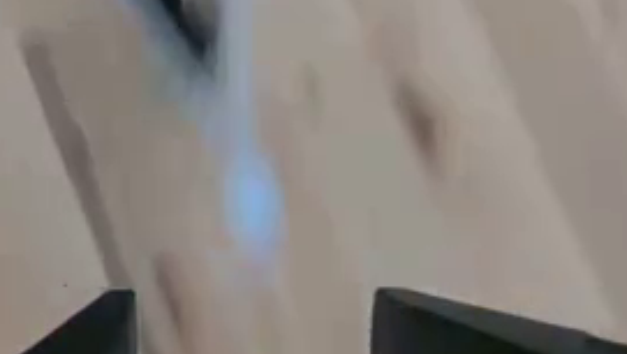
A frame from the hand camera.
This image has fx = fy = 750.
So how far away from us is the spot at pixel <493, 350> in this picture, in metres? It's about 0.084 metres away.
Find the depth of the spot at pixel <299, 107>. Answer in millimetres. It's 300 millimetres away.
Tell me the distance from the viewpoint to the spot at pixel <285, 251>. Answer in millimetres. Roughly 290 millimetres.
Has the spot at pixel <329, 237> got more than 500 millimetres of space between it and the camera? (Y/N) N
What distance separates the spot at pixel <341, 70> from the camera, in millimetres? It's 306 millimetres away.
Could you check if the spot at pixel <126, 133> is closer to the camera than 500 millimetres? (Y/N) Y
